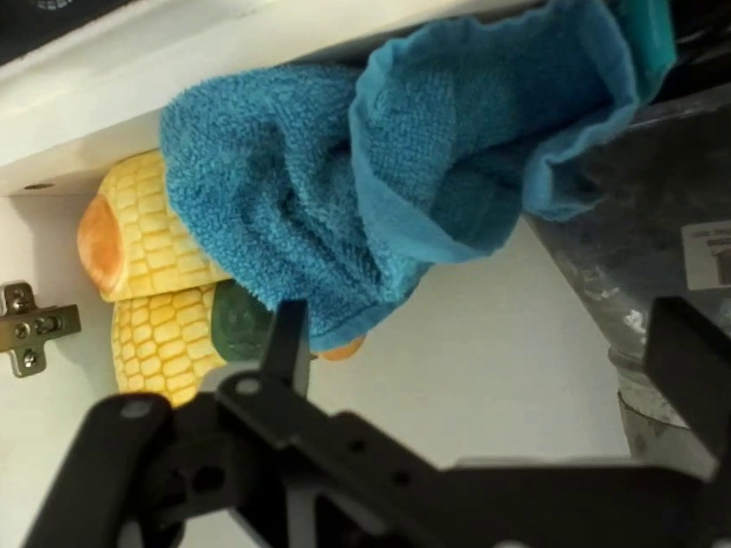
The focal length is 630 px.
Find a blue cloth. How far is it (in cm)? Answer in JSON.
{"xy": [356, 176], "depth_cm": 19.3}
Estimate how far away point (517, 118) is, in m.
0.213
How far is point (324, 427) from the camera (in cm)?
9.5
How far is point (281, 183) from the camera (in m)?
0.227
